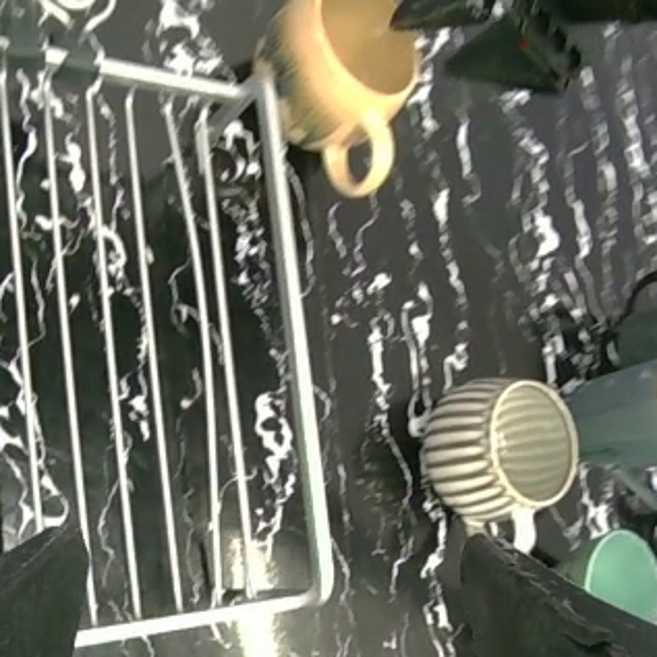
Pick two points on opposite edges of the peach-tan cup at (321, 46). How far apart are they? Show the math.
Actual span ≈ 9.9 cm
Edges: (283, 6), (393, 121)
Span in pixels = √((393 - 283)² + (121 - 6)²) = 159 px
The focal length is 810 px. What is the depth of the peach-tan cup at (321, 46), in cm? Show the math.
Depth = focal length × actual span / span in pixels = 810 × 9.9 / 159 = 50.4 cm
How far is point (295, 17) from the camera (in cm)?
49.6
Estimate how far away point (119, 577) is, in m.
0.463
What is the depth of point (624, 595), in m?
0.631
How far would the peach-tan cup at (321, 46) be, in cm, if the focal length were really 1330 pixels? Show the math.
Depth = focal length × actual span / span in pixels = 1330 × 9.9 / 159 = 82.8 cm
